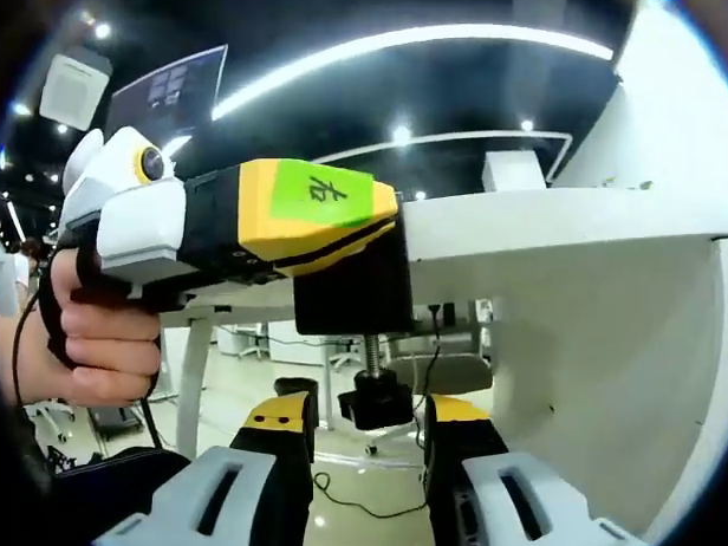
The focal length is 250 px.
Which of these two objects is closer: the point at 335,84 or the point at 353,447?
the point at 353,447

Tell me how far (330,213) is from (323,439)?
1357 millimetres

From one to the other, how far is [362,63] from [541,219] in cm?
270.2

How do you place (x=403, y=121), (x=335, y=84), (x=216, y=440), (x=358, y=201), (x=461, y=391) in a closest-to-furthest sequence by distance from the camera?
(x=358, y=201)
(x=461, y=391)
(x=216, y=440)
(x=335, y=84)
(x=403, y=121)

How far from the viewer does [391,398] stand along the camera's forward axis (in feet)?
0.31

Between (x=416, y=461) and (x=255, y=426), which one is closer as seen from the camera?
(x=255, y=426)

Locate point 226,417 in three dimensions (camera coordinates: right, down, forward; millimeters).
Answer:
(-930, 961, 1276)

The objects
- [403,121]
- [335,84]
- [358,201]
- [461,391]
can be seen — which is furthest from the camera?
[403,121]

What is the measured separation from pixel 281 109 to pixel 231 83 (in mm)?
766

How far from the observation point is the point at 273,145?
286.5 cm

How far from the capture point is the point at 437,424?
73 millimetres

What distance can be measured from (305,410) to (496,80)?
3.19m

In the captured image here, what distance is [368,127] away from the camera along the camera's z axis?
2.72 metres

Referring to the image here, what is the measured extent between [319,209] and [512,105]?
11.329ft

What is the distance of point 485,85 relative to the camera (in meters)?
1.96

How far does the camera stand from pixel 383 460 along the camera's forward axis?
33.62 inches

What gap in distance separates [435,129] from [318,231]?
336.9 centimetres

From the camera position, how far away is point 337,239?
71 mm

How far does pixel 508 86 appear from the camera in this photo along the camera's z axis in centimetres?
189.2

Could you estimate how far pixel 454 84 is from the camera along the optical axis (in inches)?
79.82

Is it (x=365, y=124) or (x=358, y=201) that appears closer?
(x=358, y=201)

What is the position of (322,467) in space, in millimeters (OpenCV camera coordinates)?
(-184, 817, 806)

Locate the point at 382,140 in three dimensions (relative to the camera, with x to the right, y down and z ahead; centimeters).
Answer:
(22.9, -174.0, 293.3)
